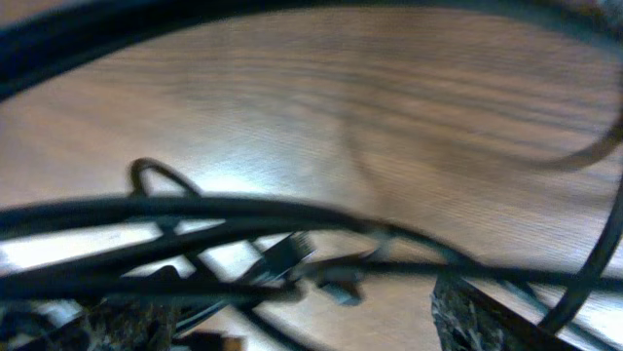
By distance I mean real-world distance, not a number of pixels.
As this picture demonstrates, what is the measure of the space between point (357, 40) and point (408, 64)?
3.3cm

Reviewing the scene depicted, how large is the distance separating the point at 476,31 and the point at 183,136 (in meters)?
0.230

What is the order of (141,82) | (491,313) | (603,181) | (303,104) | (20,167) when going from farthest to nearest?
(20,167) > (141,82) > (303,104) > (603,181) > (491,313)

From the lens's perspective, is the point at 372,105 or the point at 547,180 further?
the point at 372,105

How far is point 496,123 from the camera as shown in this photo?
0.155 m

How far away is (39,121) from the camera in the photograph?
41.3cm

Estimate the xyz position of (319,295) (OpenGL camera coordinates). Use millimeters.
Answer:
(8, -93, -240)

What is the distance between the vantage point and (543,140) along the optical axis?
0.482 feet

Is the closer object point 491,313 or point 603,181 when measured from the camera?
point 491,313

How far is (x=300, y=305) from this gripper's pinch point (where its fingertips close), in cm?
17.3

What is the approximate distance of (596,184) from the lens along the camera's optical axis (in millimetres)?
141

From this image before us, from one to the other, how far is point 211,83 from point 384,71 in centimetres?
13.6

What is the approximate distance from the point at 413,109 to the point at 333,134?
0.168ft

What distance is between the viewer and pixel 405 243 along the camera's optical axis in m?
0.194

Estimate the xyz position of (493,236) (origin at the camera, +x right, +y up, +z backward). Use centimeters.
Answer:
(9.9, -3.3, -16.8)

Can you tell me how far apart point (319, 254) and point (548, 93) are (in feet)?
0.541

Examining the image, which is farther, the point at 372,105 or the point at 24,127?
the point at 24,127

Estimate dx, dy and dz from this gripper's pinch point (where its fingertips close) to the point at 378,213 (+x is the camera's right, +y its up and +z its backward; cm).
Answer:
(4.4, 1.0, -10.4)

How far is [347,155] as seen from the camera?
20.0 cm

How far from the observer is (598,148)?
138 millimetres

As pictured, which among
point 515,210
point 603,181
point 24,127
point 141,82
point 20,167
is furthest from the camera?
point 20,167

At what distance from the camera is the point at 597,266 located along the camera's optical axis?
148 millimetres

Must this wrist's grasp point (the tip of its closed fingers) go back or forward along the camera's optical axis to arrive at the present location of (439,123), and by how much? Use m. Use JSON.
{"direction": "forward", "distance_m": 0.073}

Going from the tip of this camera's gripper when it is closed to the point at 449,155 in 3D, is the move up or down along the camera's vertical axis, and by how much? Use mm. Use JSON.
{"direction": "up", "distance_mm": 45}

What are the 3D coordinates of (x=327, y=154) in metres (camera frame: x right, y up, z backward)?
(0.012, 0.013, -0.207)

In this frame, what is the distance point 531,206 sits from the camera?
156 mm

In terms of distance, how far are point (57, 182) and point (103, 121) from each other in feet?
0.574
